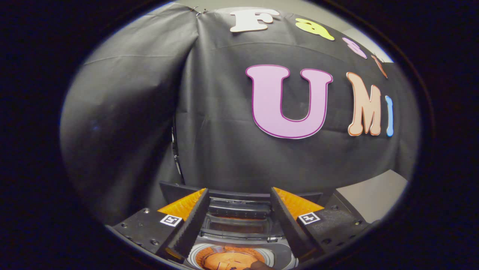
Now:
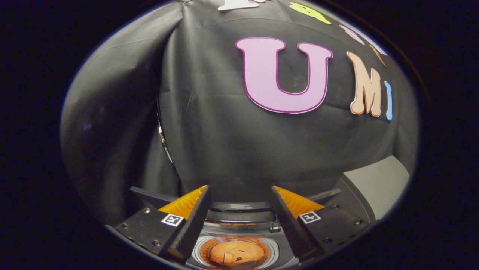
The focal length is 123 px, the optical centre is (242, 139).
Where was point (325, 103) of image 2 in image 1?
[324, 128]
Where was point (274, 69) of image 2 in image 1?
[279, 98]
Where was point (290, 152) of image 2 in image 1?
[291, 173]
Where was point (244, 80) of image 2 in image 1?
[252, 107]
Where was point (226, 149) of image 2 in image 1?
[233, 168]
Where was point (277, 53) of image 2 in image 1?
[282, 81]
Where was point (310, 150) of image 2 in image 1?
[310, 171]
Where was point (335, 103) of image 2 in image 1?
[333, 127]
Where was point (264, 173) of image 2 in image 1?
[266, 191]
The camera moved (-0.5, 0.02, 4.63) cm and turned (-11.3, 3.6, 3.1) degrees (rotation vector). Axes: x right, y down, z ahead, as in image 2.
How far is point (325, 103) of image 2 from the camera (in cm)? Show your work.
Same point in image 1: (324, 128)
Lens distortion: too large to triangulate
Depth by eye ≈ 30.6 cm
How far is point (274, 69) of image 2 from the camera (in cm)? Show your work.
Same point in image 1: (279, 98)
Lens distortion: too large to triangulate
Depth by eye ≈ 27.7 cm
